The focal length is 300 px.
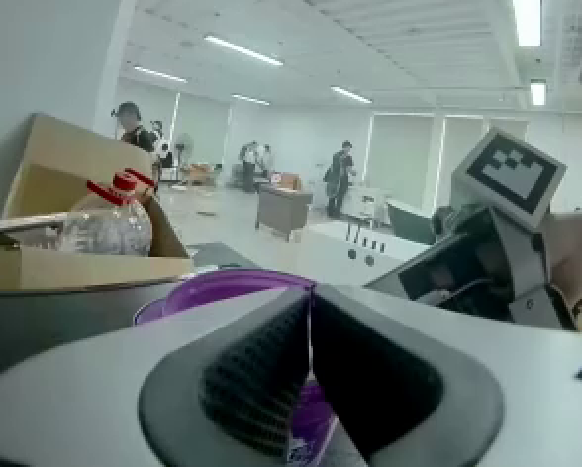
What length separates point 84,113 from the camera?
1114mm

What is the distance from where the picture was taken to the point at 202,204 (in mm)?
5520

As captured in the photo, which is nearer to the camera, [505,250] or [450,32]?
[505,250]

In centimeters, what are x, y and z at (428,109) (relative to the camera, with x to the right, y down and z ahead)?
(201.8, -171.5, 381.3)

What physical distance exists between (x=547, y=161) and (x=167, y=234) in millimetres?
1106

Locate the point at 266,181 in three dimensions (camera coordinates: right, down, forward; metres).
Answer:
(-0.406, -0.835, 4.804)

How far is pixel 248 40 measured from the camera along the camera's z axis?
3430 millimetres

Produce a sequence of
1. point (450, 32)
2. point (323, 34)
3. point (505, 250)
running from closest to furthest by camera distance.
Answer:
point (505, 250) < point (450, 32) < point (323, 34)

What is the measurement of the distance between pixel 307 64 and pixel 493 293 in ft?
14.45

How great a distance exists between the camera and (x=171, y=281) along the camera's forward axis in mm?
597

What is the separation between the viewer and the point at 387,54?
325.6 cm

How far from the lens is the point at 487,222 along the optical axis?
0.16 m

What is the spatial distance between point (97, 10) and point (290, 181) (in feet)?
12.14

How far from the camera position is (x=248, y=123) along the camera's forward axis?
471.0cm

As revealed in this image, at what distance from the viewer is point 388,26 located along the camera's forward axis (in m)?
2.52

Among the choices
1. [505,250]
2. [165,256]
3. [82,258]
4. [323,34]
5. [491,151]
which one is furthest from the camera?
[323,34]

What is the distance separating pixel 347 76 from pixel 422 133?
4.573ft

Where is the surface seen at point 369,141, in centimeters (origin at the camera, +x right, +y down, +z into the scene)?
(115.6, -131.9, 415.2)

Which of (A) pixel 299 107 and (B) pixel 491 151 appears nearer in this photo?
(B) pixel 491 151

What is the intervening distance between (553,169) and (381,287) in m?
0.14

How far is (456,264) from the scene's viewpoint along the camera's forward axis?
0.17 meters

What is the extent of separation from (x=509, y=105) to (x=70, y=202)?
4.87m
